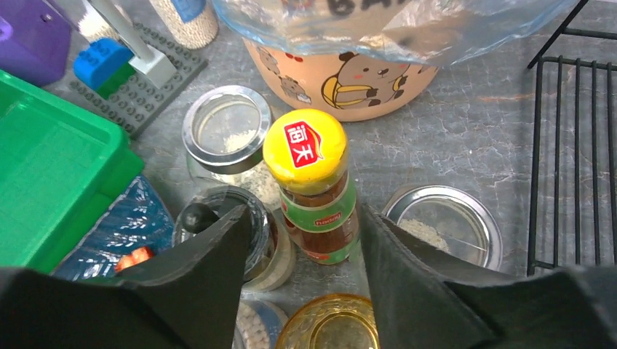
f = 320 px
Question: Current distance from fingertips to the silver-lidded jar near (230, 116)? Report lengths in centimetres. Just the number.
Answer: 11.6

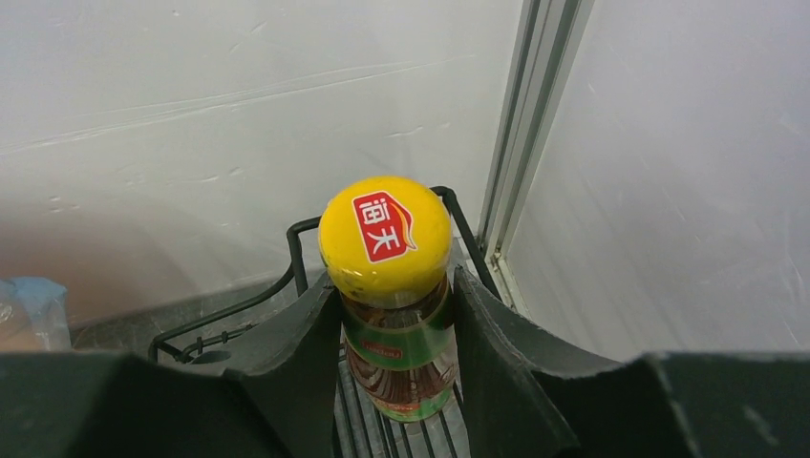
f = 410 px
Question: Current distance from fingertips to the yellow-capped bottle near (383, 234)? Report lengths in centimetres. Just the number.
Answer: 5.1

